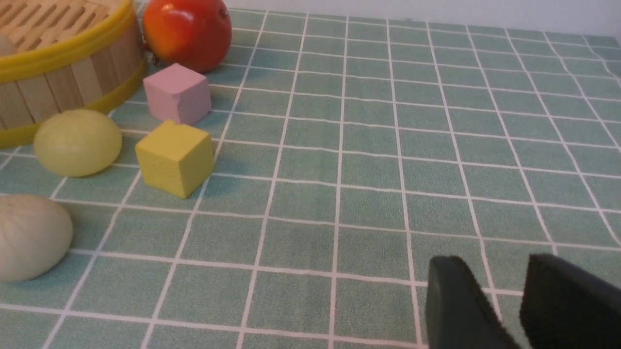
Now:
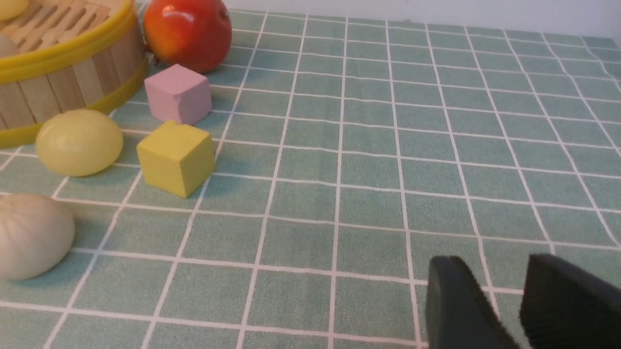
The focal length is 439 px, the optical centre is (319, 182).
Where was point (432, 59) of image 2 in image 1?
[433, 58]
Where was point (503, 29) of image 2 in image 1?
[505, 28]
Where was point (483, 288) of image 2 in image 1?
[485, 289]
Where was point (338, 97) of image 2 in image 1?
[339, 96]
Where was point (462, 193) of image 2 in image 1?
[463, 193]
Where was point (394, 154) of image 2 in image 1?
[394, 154]
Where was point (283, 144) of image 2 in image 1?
[283, 144]
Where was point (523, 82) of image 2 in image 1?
[525, 81]
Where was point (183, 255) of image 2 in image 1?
[182, 256]
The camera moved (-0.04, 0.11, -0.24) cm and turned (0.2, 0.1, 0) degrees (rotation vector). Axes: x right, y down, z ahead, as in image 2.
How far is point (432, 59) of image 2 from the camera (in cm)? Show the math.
Same point in image 1: (433, 58)
Lens distortion: small
Corrected for the turn = (433, 58) rotated by (-0.2, -0.1, 0) degrees = (432, 60)
Shift in y = 60 - 59 = 1 px, too small to triangulate
Depth by eye ≈ 47.1 cm
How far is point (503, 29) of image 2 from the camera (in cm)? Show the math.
Same point in image 1: (505, 28)
Lens distortion: small
Corrected for the turn = (505, 28) rotated by (-0.2, -0.1, 0) degrees = (504, 30)
Shift in x = 504 - 503 = 1 px, too small to triangulate
Depth by eye ≈ 53.5 cm
